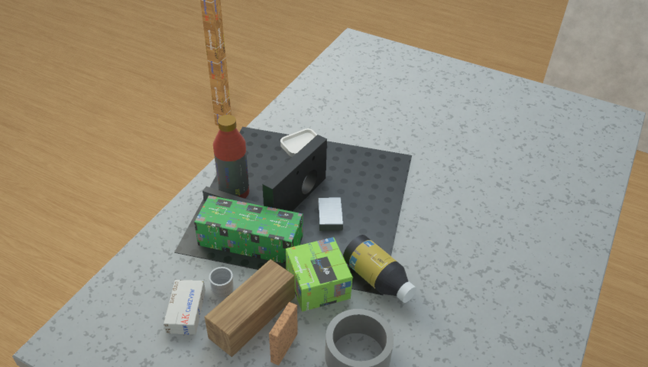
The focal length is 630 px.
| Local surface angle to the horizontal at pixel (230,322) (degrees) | 0 |
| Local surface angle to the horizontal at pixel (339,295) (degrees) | 90 |
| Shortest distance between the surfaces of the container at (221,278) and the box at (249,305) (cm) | 3.2 |
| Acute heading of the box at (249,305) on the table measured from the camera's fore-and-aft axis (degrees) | 38 |
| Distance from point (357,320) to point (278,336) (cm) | 12.9 |
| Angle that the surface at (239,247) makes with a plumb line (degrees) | 0 |
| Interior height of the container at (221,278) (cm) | 2.6 |
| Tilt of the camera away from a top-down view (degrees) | 47 |
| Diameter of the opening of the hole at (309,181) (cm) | 4.8 |
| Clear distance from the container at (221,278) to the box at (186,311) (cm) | 0.8 |
